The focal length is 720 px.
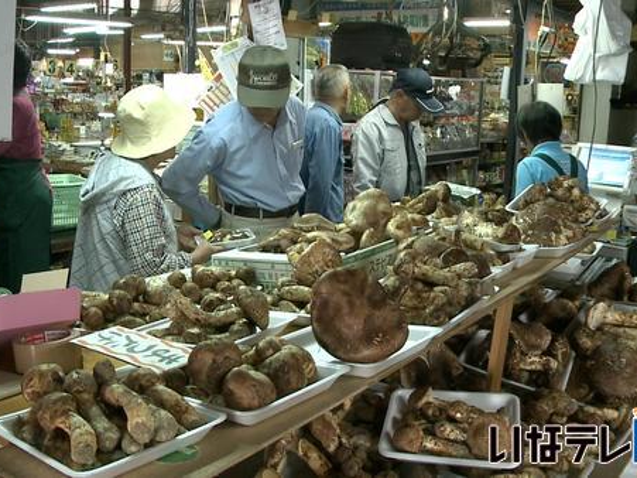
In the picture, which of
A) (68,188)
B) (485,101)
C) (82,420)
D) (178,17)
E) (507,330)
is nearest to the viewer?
(82,420)

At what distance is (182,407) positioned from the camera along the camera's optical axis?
1.22 meters

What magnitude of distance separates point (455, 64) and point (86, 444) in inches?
312

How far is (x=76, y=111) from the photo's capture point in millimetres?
10241

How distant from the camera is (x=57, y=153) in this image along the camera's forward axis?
316 inches

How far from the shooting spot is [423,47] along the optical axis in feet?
26.3

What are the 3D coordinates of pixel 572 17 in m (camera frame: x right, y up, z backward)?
(3.06, 2.66, -8.82)

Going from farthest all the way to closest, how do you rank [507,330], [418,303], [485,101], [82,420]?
[485,101] > [507,330] > [418,303] > [82,420]

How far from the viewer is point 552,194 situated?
3152 millimetres

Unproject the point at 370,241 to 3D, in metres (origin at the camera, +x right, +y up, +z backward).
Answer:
(0.16, -0.01, -2.18)

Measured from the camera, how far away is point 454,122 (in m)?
7.36

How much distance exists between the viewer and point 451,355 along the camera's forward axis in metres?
2.65

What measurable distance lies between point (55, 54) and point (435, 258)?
19.6 metres

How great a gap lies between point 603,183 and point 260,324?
4.57m

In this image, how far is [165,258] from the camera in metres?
2.92

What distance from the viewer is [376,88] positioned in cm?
614

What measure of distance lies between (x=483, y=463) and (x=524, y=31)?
492cm

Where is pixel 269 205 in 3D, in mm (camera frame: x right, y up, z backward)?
(-262, 176, -3819)

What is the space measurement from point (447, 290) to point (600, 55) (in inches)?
139

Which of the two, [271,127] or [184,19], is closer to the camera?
[271,127]

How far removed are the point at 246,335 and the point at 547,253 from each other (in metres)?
1.37

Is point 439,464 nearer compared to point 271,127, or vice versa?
point 439,464

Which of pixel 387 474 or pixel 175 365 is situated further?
pixel 387 474
